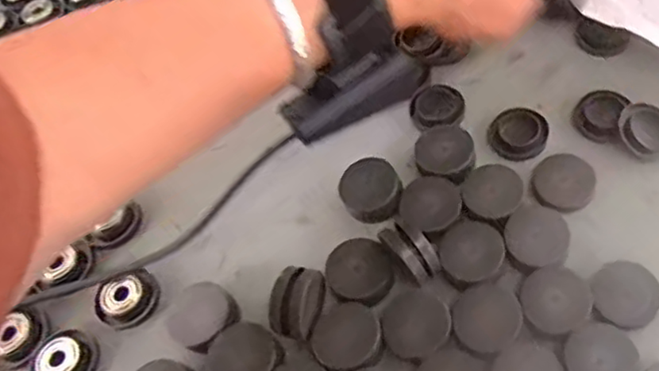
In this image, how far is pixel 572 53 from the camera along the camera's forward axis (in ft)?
1.20

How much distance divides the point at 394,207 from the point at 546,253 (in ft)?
0.27

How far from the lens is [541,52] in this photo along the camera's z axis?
0.37 meters

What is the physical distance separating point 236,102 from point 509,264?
5.94 inches

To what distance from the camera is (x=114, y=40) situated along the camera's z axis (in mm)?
226

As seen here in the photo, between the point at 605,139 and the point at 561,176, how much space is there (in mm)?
37

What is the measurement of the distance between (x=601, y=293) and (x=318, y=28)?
17.8cm

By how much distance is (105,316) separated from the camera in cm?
35.6

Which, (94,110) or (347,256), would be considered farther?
(347,256)

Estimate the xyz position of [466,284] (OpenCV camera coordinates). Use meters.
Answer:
(0.068, 0.048, 0.305)

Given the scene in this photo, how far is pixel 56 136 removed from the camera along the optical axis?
0.23 metres

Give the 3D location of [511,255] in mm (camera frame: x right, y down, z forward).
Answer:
(92, 35, 307)

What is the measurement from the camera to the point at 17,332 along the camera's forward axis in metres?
0.36

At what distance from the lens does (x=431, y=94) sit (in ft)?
1.24

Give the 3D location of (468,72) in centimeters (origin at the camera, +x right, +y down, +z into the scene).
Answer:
(8.6, -7.0, 38.1)

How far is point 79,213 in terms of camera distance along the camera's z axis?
0.25m

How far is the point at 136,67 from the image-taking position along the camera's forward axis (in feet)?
0.75

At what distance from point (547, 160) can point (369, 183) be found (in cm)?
9.8

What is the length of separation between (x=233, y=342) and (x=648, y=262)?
0.694 ft

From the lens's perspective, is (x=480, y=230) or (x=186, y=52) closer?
(x=186, y=52)

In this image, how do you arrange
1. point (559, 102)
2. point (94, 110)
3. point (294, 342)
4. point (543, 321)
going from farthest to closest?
point (559, 102), point (294, 342), point (543, 321), point (94, 110)

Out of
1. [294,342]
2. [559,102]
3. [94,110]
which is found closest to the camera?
[94,110]

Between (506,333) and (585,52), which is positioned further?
(585,52)
